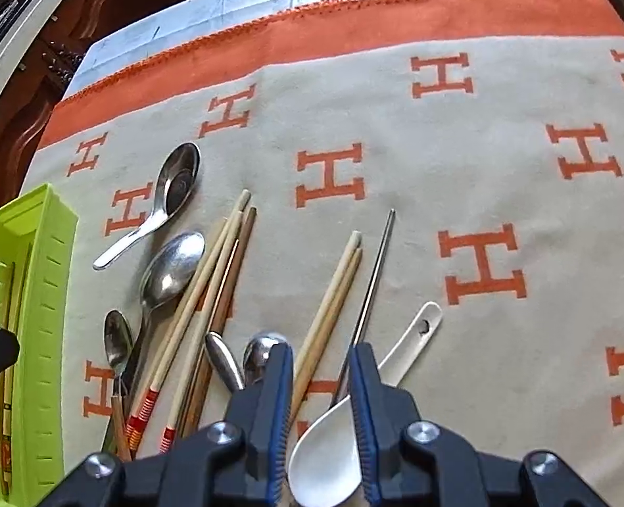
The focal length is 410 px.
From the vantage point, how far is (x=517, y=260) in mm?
206

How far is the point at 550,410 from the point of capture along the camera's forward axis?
170 mm

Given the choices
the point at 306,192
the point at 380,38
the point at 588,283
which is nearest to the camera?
the point at 588,283

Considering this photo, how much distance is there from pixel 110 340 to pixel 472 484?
26.6 centimetres

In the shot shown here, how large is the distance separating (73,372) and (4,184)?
0.401 m

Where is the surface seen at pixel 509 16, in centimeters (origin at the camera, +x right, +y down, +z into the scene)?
(17.0, -20.5, 27.3)

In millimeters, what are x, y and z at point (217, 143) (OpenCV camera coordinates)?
(-75, -88, 307)

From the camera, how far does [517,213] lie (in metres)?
0.215

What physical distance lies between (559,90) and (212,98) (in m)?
0.287

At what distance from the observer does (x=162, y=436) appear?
230 mm

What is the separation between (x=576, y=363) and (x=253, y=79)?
31.9 centimetres

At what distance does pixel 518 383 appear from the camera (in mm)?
182

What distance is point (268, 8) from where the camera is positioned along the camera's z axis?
372mm

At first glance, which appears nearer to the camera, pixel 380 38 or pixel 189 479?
pixel 189 479

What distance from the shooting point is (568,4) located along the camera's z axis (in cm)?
26.0

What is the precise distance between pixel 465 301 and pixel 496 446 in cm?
8.1

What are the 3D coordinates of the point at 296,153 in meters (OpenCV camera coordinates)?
(-0.011, -0.071, 0.279)

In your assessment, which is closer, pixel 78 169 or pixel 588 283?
pixel 588 283

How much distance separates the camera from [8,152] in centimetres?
48.3

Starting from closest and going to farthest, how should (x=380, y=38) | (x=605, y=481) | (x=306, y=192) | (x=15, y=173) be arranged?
(x=605, y=481), (x=306, y=192), (x=380, y=38), (x=15, y=173)

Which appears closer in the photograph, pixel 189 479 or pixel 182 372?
pixel 189 479

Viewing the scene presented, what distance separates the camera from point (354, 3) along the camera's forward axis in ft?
1.075

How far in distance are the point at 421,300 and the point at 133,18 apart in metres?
0.916
